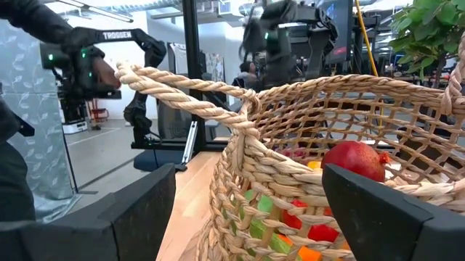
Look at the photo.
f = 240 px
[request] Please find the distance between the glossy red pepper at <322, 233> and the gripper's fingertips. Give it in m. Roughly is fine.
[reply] About 0.09 m straight-line.
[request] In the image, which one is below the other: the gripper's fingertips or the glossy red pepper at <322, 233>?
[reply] The glossy red pepper at <322, 233> appears below the gripper's fingertips in the image.
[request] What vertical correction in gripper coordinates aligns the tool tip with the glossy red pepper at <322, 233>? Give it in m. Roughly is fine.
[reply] The gripper should go 0.06 m down.
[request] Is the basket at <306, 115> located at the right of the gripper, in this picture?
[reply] Yep
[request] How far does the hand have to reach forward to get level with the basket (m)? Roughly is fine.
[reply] That'd be 0.28 m.
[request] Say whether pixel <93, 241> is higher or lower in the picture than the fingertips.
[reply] In the picture, pixel <93, 241> appears lower than the fingertips.
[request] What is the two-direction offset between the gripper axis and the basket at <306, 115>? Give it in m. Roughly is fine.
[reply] It's 0.11 m right and 0.06 m down.
